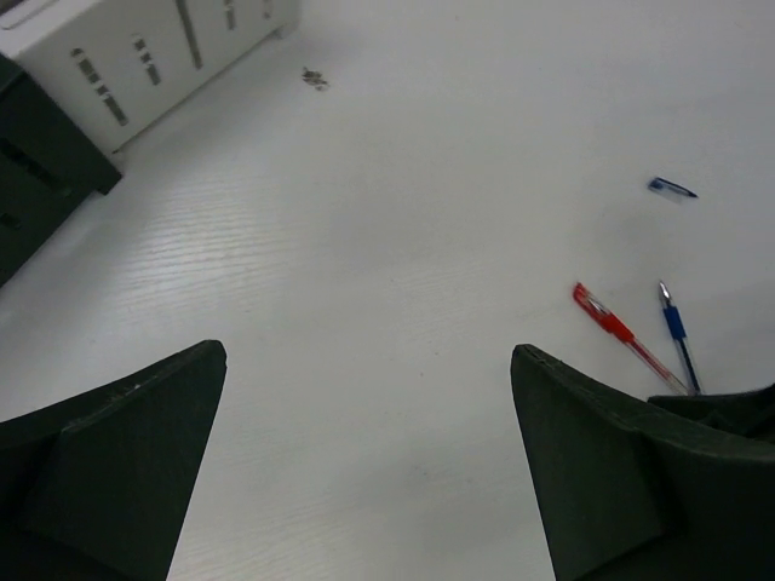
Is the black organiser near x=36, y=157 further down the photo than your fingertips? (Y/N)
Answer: N
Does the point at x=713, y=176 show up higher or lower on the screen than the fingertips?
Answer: higher
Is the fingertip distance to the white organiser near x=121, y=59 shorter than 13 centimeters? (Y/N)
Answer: N
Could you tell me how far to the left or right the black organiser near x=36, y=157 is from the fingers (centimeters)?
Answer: 17.6 centimeters to the left
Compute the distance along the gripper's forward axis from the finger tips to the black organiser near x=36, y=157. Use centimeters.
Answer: about 12.9 centimeters
